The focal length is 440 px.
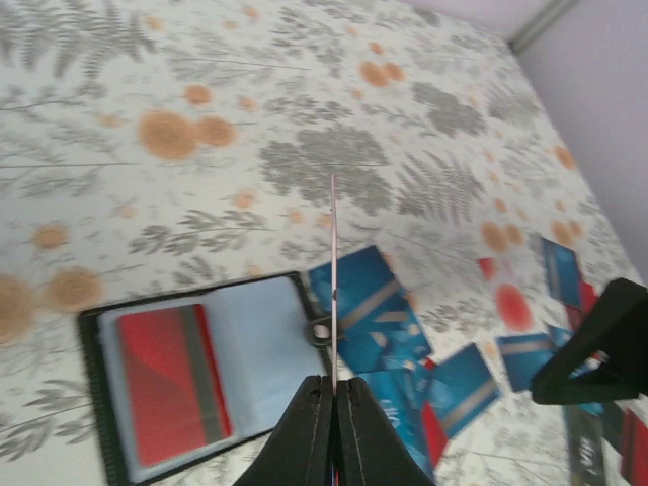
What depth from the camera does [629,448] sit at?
45.7cm

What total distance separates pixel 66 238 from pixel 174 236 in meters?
0.067

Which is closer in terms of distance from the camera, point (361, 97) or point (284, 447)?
point (284, 447)

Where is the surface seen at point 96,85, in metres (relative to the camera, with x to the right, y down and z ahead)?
(-0.174, -0.120, 0.333)

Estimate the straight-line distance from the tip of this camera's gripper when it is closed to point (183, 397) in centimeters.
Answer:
19.5

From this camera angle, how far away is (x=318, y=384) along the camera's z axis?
8.8 cm

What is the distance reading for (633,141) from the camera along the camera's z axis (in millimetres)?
690

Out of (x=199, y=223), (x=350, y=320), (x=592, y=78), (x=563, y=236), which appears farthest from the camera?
(x=592, y=78)

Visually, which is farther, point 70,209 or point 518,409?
point 518,409

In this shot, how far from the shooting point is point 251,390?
0.281 m

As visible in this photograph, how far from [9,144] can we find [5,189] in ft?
0.113

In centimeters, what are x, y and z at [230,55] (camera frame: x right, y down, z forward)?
(-9.0, -18.0, 41.8)

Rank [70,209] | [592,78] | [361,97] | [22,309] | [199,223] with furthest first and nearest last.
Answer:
[592,78], [361,97], [199,223], [70,209], [22,309]

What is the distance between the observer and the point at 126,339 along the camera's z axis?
10.15 inches

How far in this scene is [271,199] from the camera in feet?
1.209

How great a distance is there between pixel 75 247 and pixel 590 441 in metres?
0.492

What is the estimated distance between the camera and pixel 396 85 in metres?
0.538

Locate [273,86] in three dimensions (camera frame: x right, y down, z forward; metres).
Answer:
(-0.049, -0.153, 0.429)

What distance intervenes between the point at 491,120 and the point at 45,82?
1.761ft

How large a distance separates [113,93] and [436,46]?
47.5 centimetres

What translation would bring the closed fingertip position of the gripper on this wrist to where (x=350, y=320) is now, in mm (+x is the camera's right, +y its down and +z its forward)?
(19, 28, 256)

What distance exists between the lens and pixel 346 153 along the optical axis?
0.440 m

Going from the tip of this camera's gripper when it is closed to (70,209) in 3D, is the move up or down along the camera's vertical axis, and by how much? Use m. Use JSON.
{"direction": "up", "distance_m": 0.056}

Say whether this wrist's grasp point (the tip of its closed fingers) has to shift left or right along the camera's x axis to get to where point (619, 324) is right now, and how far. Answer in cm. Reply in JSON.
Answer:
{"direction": "right", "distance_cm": 14.6}

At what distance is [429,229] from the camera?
17.77 inches

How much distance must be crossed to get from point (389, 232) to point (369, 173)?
66 millimetres

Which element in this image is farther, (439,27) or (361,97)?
(439,27)
